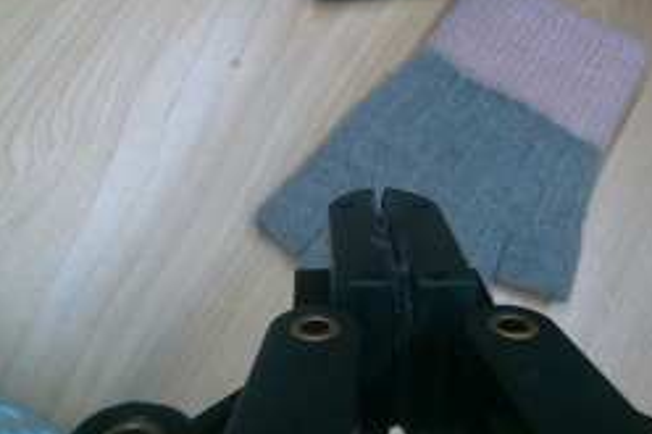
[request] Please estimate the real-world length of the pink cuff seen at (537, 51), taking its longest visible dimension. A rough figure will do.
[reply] 3 inches.
